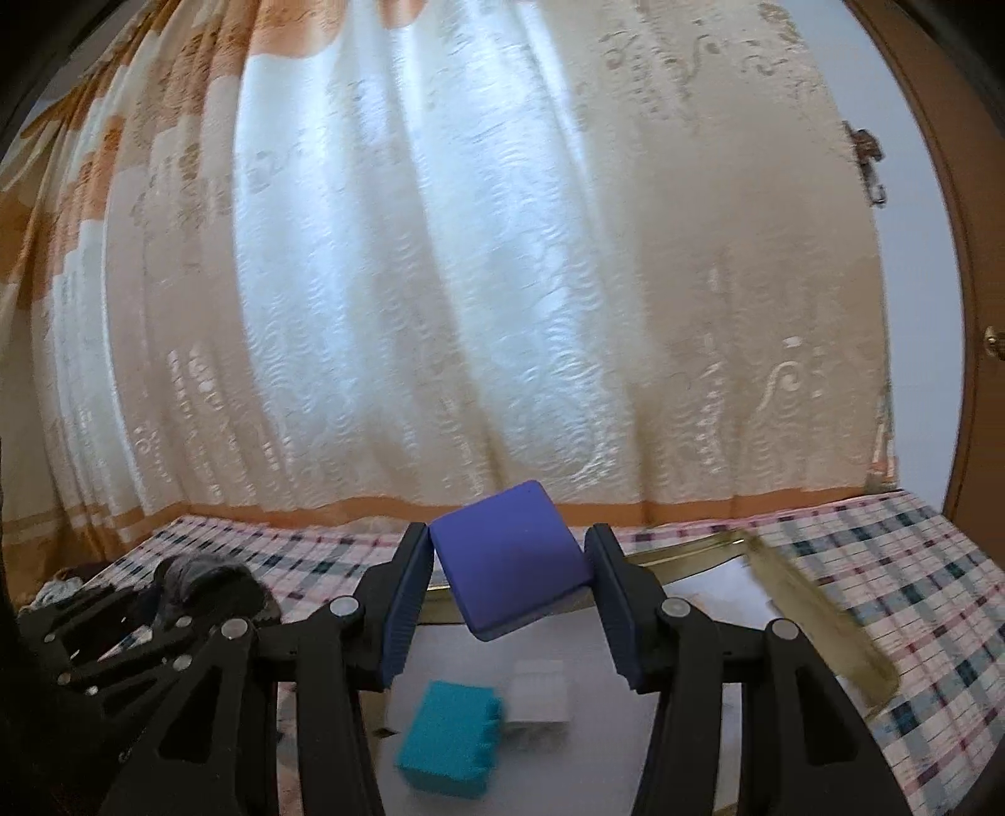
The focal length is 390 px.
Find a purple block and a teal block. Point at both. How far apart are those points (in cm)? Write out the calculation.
Purple block: at (510, 559), depth: about 10.5 cm
Teal block: at (448, 752), depth: about 13.8 cm
Offset in the image plane: about 12.3 cm
Depth offset = 13.8 - 10.5 = 3.3 cm
Total distance = sqrt(offset in the image plane^2 + depth offset^2) = sqrt(12.3^2 + 3.3^2) = 12.7 cm
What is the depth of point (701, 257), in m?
0.287
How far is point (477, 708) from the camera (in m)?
0.166
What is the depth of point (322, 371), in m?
0.420
